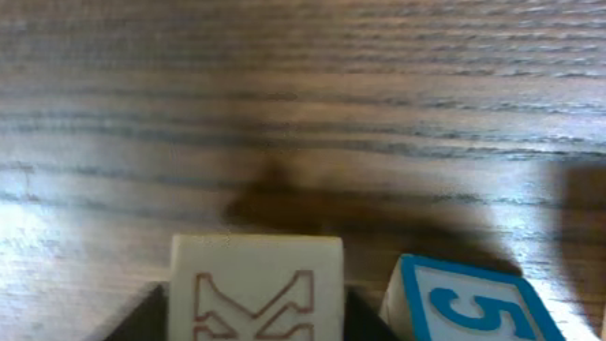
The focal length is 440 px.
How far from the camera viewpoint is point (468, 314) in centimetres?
9.4

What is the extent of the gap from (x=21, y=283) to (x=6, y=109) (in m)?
0.055

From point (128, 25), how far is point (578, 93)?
91mm

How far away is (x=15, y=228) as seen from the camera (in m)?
0.115

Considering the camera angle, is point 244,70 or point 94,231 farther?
point 94,231

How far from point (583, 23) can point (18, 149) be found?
0.414ft

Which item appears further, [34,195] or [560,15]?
[34,195]

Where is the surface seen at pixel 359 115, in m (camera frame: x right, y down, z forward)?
(0.012, -0.012, 0.095)

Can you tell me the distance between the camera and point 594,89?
90 millimetres

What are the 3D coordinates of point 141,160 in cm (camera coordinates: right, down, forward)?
(-3.9, -0.2, 10.3)

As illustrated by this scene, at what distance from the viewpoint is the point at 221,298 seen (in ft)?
0.284

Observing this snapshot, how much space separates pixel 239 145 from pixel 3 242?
0.252ft

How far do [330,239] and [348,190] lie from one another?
0.049 ft

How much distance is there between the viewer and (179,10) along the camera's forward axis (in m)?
0.088

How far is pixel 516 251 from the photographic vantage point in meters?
0.107

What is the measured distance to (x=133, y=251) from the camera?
4.53 inches

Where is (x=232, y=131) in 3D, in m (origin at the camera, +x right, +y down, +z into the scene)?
(-0.016, -0.009, 0.098)

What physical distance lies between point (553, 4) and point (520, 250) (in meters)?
0.053

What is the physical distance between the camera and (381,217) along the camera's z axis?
10.6cm

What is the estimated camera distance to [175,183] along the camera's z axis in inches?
4.14
